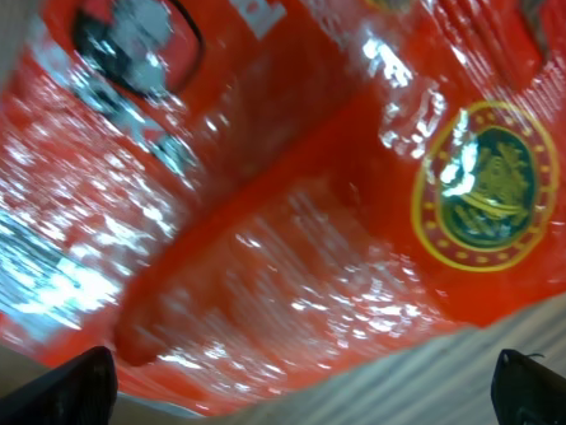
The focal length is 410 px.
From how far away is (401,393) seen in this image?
151 mm

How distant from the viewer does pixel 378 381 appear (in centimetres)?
14.9

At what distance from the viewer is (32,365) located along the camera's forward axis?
0.18 meters

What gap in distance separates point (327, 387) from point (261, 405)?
0.03 m

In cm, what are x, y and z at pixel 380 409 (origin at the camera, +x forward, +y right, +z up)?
(15.7, 3.8, -7.6)

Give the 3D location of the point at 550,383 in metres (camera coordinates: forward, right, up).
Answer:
(0.071, 0.048, -0.031)

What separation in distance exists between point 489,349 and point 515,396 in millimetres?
55

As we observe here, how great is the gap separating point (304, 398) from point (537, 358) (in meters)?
0.09

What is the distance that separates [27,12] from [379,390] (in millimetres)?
157

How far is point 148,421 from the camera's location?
185mm

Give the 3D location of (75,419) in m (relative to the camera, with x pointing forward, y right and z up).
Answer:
(0.081, -0.040, -0.040)

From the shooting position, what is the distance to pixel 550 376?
2.93 inches

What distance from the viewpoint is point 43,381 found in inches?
2.99

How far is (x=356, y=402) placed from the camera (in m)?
0.16

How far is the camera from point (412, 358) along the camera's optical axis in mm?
140

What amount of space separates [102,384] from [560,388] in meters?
0.09

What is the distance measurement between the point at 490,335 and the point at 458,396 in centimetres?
3.3

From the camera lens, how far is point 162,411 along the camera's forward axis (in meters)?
0.18
